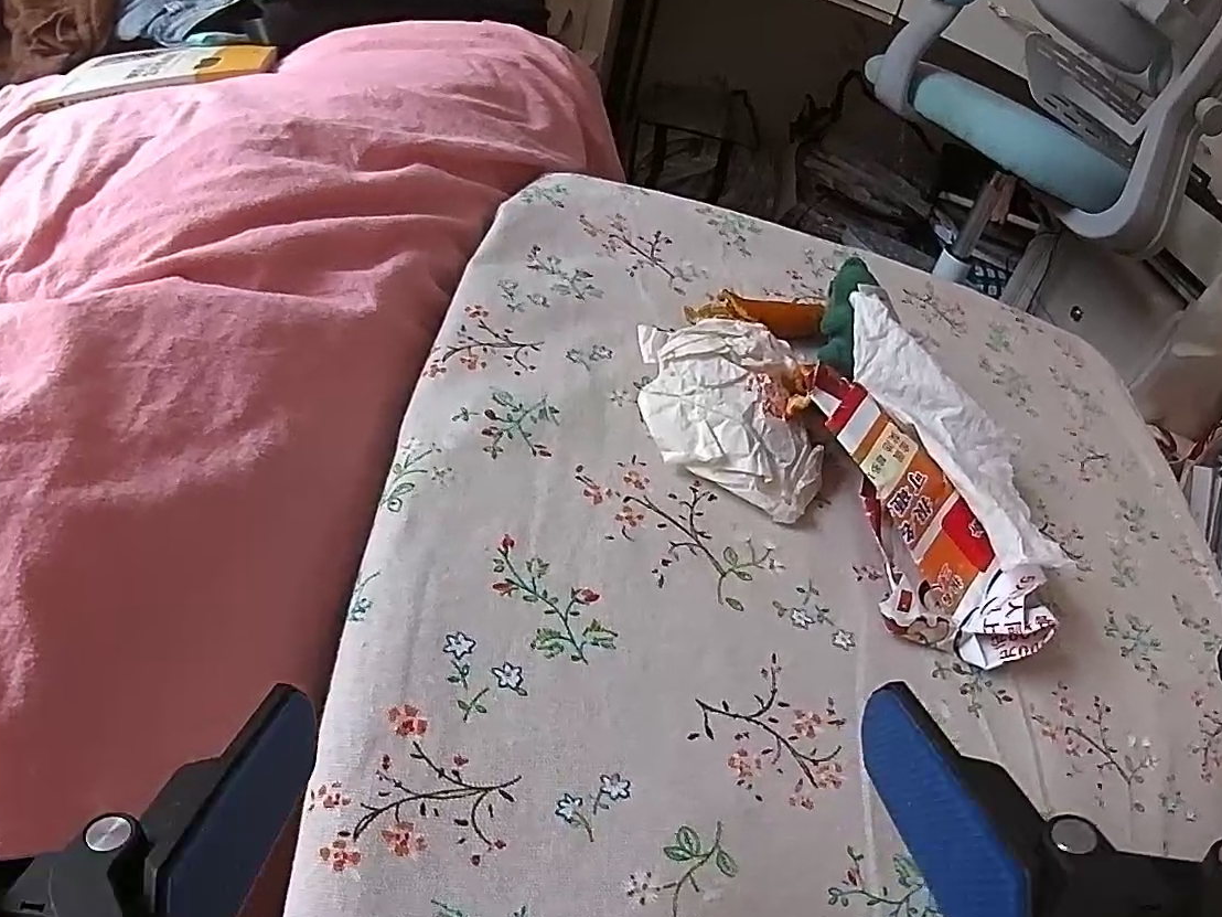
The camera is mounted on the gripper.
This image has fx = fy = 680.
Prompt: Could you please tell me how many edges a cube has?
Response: Twelve edges

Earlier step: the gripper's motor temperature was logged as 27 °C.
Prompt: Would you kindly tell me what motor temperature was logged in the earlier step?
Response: The logged motor temperature was 27 °C.

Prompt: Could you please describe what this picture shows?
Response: A gripper is facing a table with a floral cloth that holds crumpled white paper, a colourful wrapper and a few other items, with pink bedding on the left and a chair behind.

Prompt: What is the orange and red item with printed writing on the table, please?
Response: It is an empty-looking, crumpled packaging wrapper.

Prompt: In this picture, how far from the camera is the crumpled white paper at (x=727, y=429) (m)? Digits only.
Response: 0.268

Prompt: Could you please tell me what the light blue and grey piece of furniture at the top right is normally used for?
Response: Sitting on

